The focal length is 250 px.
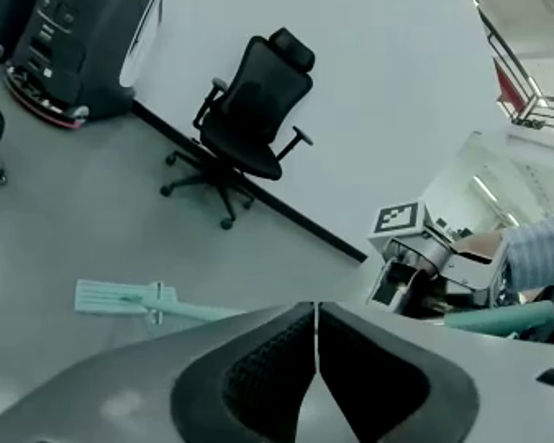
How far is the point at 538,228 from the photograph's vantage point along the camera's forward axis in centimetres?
19.0

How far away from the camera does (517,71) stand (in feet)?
8.187

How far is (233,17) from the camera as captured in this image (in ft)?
4.269

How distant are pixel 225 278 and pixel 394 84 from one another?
1690 millimetres

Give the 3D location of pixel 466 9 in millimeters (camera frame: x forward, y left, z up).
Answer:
(1124, -1412, 1587)

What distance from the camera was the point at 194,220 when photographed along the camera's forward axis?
4.409 feet

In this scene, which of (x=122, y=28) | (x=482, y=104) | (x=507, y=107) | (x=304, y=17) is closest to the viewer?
(x=122, y=28)

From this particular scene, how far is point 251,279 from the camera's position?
1.297 metres

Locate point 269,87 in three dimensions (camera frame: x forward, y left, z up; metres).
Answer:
(1.454, 0.064, 0.858)

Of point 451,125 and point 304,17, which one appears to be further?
point 451,125

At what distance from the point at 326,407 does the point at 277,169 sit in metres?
1.220

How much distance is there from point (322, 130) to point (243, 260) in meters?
1.060

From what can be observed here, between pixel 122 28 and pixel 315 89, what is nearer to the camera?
pixel 122 28

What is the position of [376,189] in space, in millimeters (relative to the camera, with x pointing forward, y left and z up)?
(1920, -816, 253)

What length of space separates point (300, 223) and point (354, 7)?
5.572ft

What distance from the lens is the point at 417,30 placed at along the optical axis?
1266mm

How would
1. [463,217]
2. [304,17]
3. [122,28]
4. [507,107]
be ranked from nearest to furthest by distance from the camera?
[122,28] < [304,17] < [507,107] < [463,217]

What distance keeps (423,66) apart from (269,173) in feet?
4.638

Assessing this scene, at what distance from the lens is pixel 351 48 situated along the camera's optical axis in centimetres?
138.2

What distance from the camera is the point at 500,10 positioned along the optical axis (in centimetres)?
305.5

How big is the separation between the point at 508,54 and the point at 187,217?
4.905 metres

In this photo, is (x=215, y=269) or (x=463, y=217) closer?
(x=215, y=269)

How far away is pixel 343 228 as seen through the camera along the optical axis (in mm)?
2104
